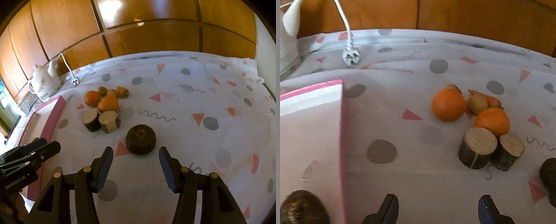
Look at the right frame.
Question: Tell me the distance between the spot at pixel 479,67 and the spot at pixel 531,36. Measure in cm.
Answer: approx 25.3 cm

Question: Which of the spot at pixel 397,115 and the spot at pixel 550,45 is at the front, depth-wise?
Answer: The spot at pixel 397,115 is the nearer one.

Question: How far off is the spot at pixel 462,134 from whoever took this picture (cm)?
Answer: It's roughly 20.9 cm from the lens.

Question: what is distance of the spot at pixel 531,36 to the camera
Measure in cm.
Answer: It's roughly 40.7 cm from the lens.

Question: Do you think the spot at pixel 509,39 or the spot at pixel 479,67 is closer to the camera?
Answer: the spot at pixel 479,67

Question: Between the spot at pixel 511,69 and the spot at pixel 462,134, how far is it (cm)?
Answer: roughly 18.9 cm

Question: how far between the spot at pixel 550,45 and the spot at pixel 509,39
Measure in cm.
Answer: About 13.3 cm.

